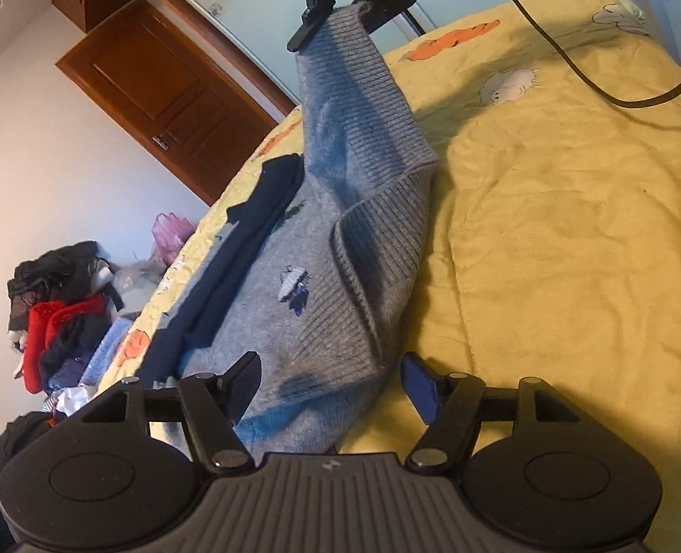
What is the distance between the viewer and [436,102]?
1.054ft

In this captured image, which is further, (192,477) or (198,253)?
(198,253)

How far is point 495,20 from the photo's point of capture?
1.201 feet

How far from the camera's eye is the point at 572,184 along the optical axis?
14.6cm

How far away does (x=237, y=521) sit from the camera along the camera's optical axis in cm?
4.2

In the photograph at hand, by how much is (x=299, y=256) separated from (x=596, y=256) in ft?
0.783

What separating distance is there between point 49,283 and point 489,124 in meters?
2.082

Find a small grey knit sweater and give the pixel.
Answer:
[315,293]

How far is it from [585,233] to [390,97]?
0.559ft

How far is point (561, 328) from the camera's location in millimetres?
113

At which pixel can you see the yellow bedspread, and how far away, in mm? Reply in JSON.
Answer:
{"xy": [561, 247], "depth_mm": 133}

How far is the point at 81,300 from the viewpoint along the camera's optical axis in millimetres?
1453

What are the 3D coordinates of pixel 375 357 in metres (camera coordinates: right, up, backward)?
(0.016, -0.036, -0.150)

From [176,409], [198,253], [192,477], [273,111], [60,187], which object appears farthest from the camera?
[273,111]

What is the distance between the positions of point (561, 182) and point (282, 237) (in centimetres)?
27.5

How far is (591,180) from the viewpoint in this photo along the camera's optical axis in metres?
0.137

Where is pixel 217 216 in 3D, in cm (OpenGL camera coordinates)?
(-25.9, 12.6, -67.7)

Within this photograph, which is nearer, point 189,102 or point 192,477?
point 192,477

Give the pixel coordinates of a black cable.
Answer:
(630,104)

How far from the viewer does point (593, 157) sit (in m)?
0.143

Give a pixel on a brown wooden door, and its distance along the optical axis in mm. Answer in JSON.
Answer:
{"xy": [166, 93], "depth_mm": 2009}
